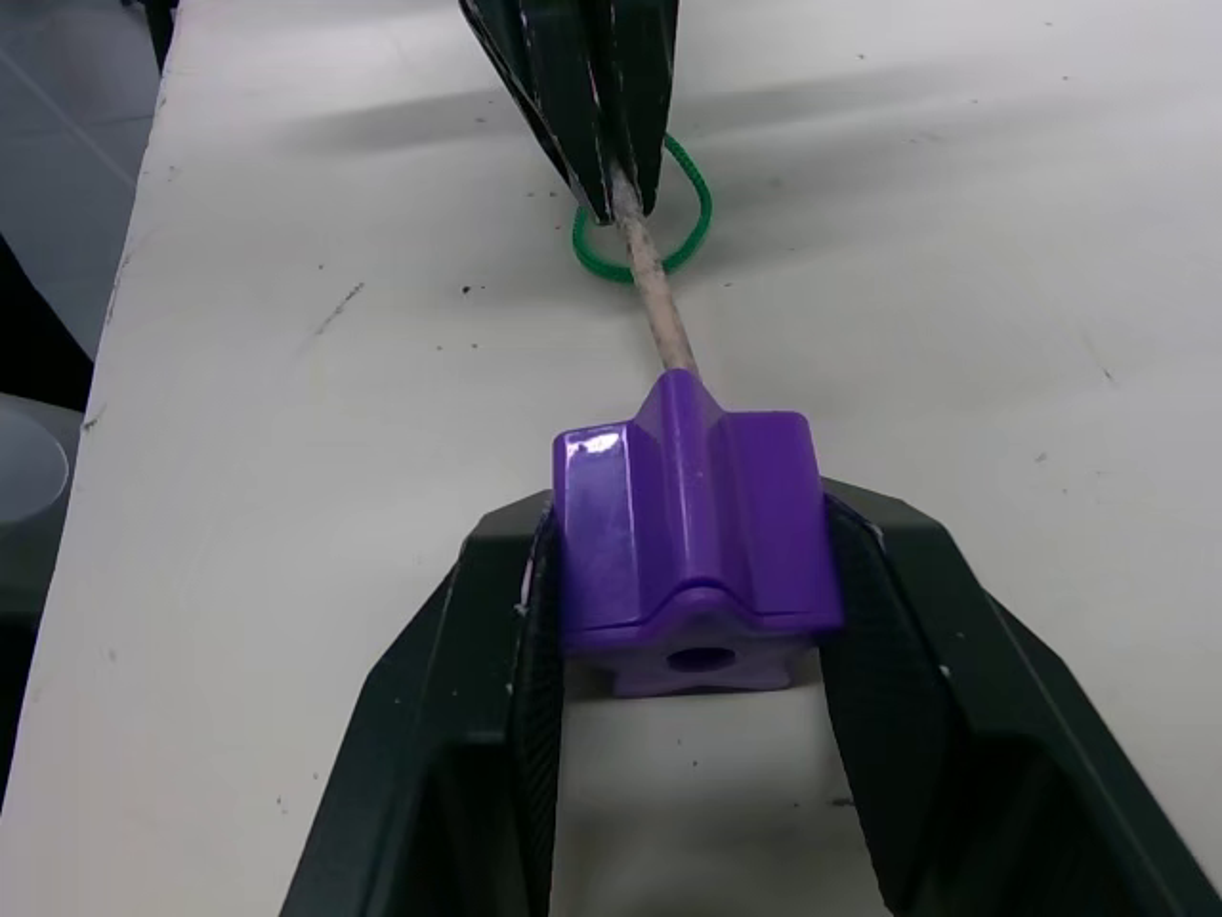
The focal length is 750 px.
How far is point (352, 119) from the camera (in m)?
0.166
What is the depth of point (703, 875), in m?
0.081
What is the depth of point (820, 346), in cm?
12.2
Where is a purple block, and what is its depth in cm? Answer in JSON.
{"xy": [697, 577], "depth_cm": 7.3}
